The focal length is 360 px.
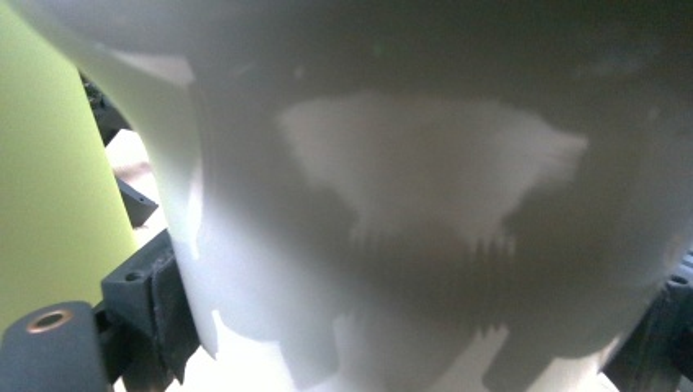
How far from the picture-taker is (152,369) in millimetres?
67

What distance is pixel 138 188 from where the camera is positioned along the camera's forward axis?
289 millimetres

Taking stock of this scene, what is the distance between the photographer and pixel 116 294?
0.064m

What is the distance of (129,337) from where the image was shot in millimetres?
66

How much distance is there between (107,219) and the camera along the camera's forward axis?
0.436 feet

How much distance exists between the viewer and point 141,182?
0.973 feet

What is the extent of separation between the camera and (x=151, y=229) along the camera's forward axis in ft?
0.796
